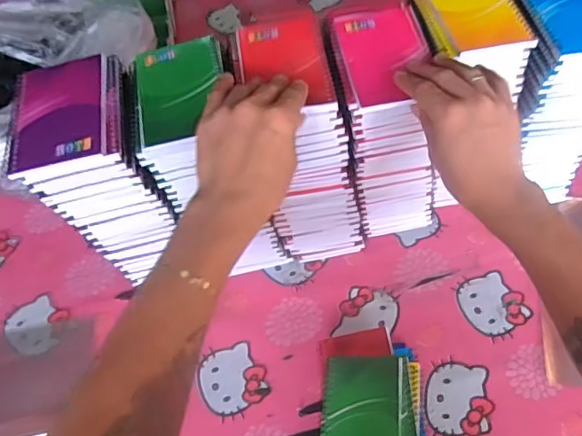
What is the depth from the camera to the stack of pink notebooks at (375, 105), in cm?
61.3
